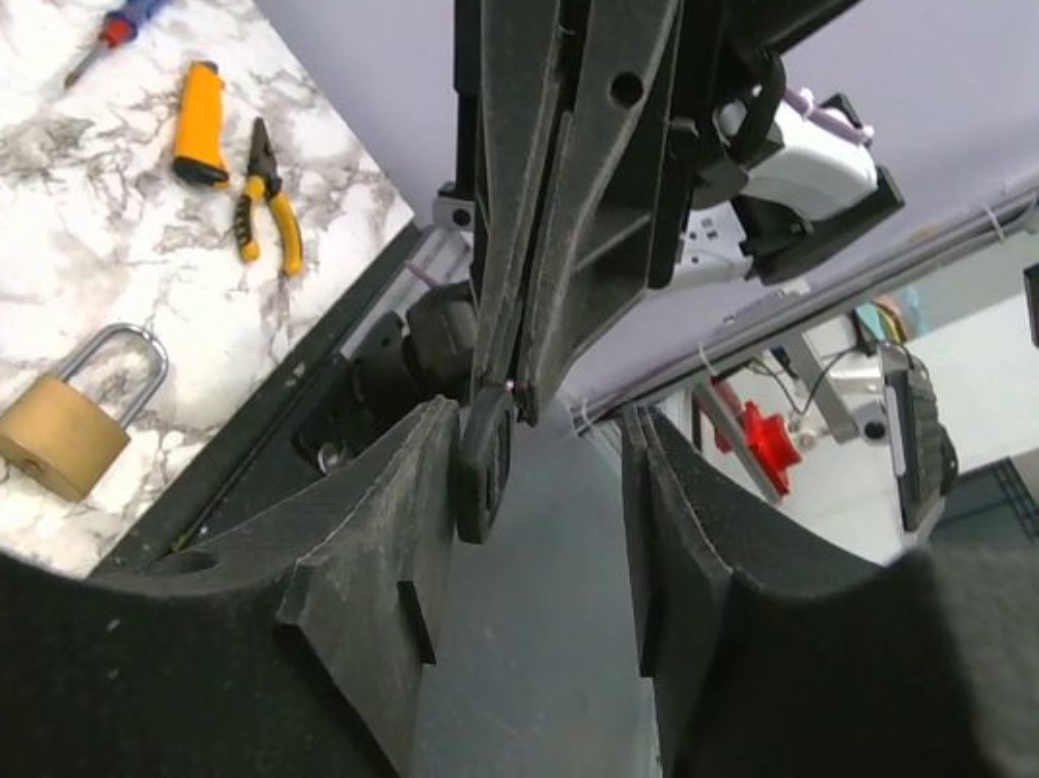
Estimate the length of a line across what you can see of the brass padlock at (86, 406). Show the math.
Real span: about 5.3 cm
Opposite edges: (52, 372), (124, 445)
Apparent span = sqrt((124 - 52)^2 + (445 - 372)^2) = 103 px
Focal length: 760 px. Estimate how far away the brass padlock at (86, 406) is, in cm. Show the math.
Depth = focal length * real span / apparent span = 760 * 5.3 / 103 = 39.1 cm
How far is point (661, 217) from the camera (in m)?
0.220
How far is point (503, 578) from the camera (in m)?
0.677
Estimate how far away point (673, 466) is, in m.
0.105
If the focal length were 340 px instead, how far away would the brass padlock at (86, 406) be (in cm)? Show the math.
Depth = focal length * real span / apparent span = 340 * 5.3 / 103 = 17.5 cm
